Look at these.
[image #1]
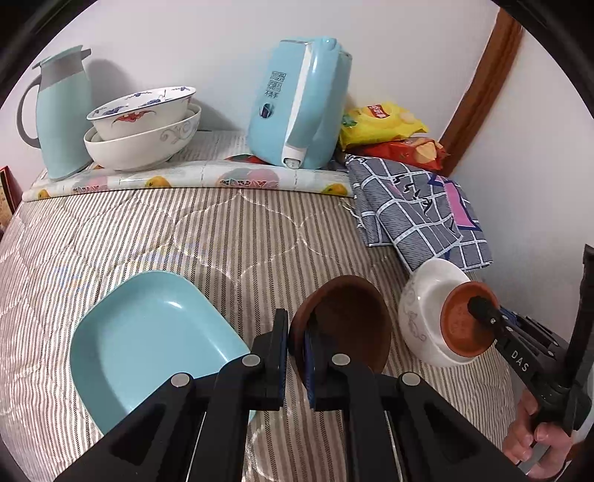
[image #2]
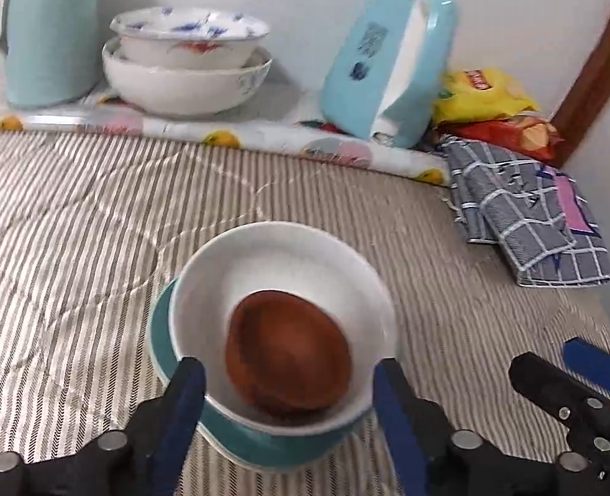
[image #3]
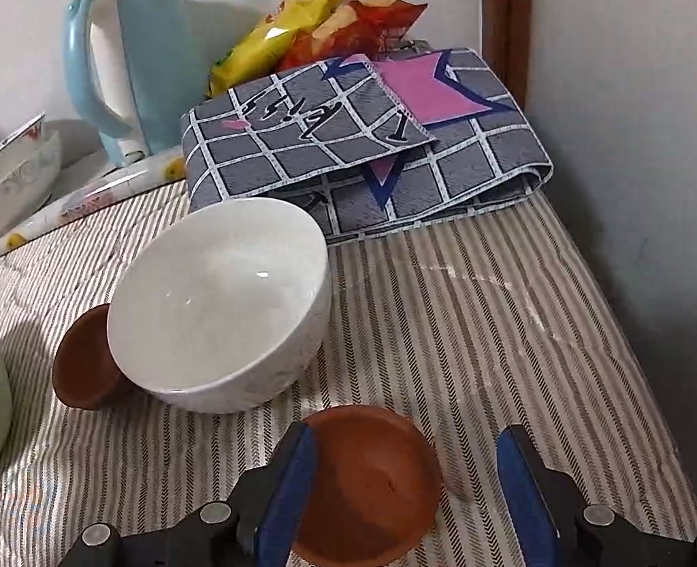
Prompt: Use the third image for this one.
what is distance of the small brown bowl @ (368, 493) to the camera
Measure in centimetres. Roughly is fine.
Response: Somewhere near 16 cm.

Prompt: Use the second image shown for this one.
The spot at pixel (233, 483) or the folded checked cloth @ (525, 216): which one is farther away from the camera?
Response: The folded checked cloth @ (525, 216) is deeper.

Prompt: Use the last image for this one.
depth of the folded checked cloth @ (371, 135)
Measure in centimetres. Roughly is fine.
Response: I'd say 30 cm.

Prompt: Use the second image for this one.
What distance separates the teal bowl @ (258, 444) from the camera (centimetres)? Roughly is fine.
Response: Estimated at 18 cm.

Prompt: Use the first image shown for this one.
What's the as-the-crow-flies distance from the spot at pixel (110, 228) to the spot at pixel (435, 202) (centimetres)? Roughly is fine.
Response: The distance is about 47 cm.

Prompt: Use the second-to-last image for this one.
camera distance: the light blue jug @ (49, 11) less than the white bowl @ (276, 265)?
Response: no

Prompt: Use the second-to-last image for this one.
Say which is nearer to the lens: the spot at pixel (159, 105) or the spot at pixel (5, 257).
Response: That would be the spot at pixel (5, 257).

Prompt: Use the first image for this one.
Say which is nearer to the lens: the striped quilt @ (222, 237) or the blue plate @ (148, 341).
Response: The nearer one is the blue plate.

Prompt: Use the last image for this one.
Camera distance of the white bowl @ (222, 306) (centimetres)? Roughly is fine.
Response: Roughly 24 cm from the viewpoint.

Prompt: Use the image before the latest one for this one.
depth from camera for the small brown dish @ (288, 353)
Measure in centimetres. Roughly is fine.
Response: 20 cm or so.

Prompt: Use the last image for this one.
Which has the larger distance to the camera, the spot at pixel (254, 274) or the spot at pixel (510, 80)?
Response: The farther one is the spot at pixel (510, 80).

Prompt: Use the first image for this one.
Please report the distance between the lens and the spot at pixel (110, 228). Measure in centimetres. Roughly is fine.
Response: Somewhere near 21 cm.

